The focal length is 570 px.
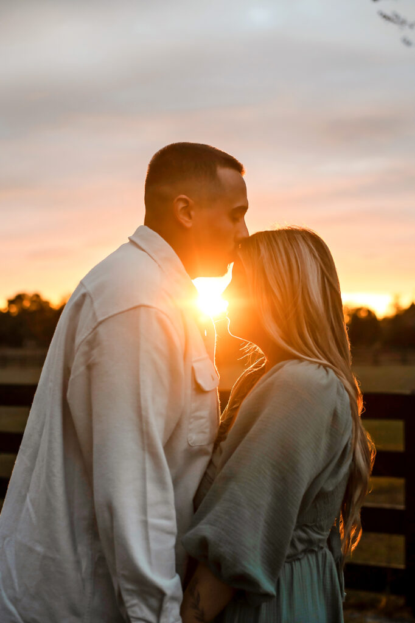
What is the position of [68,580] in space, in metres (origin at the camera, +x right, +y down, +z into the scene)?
(-0.41, 0.78, 1.66)

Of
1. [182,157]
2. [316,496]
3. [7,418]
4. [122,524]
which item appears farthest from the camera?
[7,418]

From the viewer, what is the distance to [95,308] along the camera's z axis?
171 cm

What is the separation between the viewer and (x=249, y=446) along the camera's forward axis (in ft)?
5.52

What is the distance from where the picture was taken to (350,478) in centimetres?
203

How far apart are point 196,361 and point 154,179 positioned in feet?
2.53

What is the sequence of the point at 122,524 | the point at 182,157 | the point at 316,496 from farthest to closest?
1. the point at 182,157
2. the point at 316,496
3. the point at 122,524

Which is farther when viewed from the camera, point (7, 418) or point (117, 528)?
point (7, 418)

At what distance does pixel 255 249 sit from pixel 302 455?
0.85 m

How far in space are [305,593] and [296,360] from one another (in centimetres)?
74

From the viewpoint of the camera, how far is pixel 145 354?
1.64 m

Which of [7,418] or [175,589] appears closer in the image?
[175,589]

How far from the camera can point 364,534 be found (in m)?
5.73

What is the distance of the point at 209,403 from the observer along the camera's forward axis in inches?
75.2

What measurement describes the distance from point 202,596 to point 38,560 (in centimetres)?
50

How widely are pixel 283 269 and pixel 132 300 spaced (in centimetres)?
66

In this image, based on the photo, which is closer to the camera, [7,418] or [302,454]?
[302,454]

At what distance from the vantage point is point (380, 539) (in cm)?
571

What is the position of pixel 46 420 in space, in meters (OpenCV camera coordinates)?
(-0.50, 0.34, 1.78)

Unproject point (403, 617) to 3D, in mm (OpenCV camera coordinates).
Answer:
(1310, 2048, 3814)

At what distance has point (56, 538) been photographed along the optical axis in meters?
1.68

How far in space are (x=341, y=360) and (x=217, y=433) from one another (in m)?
0.51

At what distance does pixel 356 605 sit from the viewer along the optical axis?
4043 millimetres
